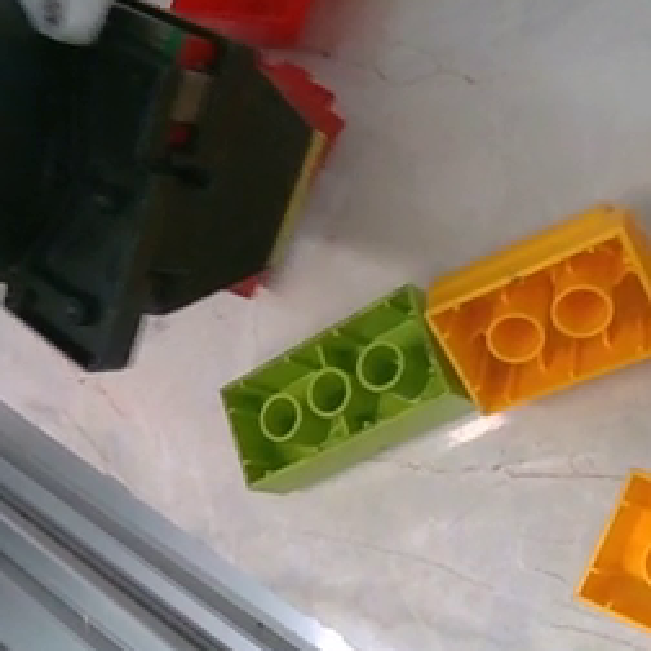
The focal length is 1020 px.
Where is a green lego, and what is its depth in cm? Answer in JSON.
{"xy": [365, 386], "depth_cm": 26.2}
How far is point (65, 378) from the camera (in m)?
0.362
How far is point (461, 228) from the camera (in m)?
0.274
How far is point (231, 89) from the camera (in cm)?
19.6
